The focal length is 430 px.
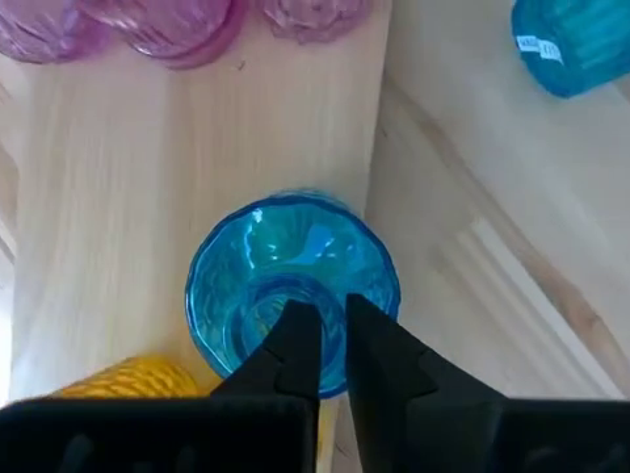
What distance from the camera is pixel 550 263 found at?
244 mm

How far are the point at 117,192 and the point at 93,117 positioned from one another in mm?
43

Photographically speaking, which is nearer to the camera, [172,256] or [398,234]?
[172,256]

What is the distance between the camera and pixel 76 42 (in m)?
0.194

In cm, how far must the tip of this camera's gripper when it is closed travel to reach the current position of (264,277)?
2.3

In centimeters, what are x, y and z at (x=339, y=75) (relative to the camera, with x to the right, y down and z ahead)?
(1.2, -7.9, 21.0)

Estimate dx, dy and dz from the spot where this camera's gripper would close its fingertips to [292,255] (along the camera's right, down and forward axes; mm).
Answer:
(-12, -15, 11)

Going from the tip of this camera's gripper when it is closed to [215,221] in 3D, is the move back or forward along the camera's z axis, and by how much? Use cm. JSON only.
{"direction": "forward", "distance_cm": 11.2}

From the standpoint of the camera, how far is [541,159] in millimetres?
241

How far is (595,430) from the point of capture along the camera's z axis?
3.6cm

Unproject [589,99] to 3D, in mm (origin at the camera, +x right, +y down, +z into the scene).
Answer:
(149, -74, 236)

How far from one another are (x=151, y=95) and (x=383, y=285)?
172mm

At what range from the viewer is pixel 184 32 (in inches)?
7.19

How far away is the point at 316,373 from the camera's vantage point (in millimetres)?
66

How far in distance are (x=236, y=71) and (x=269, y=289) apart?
144 mm

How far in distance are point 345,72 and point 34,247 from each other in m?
0.200

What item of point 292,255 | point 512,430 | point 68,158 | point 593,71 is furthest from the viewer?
point 68,158

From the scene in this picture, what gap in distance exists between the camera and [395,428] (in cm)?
6.3

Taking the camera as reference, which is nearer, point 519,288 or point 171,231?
point 171,231

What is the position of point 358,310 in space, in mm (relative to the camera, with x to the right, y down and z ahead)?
(9, 16, 93)

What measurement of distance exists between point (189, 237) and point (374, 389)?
0.174 meters

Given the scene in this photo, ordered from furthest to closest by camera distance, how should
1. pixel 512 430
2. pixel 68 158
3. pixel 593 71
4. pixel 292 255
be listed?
1. pixel 68 158
2. pixel 593 71
3. pixel 292 255
4. pixel 512 430

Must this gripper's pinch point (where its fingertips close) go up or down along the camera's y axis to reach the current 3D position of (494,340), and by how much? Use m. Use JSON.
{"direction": "down", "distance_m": 0.041}

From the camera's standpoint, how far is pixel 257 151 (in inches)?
8.57

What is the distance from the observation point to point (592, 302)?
0.796 feet

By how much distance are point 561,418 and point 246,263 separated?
0.095 metres

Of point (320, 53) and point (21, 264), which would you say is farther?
point (21, 264)
